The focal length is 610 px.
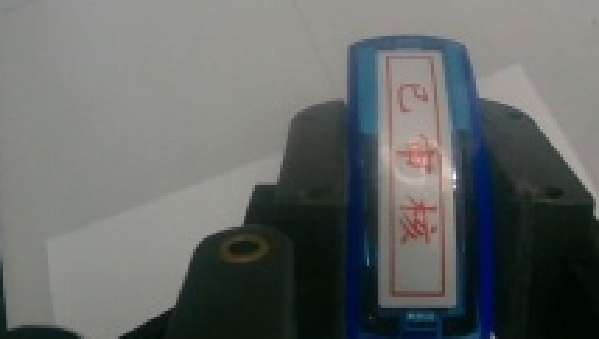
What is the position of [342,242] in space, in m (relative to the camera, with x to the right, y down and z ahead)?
(0.006, 0.009, 0.077)

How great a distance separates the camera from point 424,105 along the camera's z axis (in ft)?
0.294

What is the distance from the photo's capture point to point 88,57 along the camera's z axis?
0.689 feet

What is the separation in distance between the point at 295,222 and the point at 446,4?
0.461ft

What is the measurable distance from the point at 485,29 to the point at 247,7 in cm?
8.0

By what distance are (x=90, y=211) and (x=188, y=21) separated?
0.071 metres

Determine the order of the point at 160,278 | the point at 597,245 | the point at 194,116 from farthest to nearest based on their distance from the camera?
the point at 194,116, the point at 160,278, the point at 597,245

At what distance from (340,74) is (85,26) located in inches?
3.69

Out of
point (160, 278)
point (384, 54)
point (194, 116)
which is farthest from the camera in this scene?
point (194, 116)

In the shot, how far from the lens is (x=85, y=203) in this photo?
187mm

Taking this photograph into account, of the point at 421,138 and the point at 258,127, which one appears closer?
the point at 421,138

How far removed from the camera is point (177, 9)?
212 millimetres

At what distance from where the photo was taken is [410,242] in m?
0.084

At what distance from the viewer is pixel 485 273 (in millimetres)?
84

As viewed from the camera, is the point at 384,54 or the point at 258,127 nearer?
the point at 384,54

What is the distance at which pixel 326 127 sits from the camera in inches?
3.80

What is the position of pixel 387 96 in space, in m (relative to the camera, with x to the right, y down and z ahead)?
(0.014, -0.011, 0.091)

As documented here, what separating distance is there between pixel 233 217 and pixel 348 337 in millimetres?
95

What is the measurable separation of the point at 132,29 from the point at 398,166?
0.152 metres

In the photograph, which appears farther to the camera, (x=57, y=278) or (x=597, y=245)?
(x=57, y=278)

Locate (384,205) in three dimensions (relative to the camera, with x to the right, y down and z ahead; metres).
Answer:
(0.012, 0.005, 0.085)

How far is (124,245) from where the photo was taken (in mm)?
179

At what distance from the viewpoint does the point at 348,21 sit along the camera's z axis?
197 millimetres
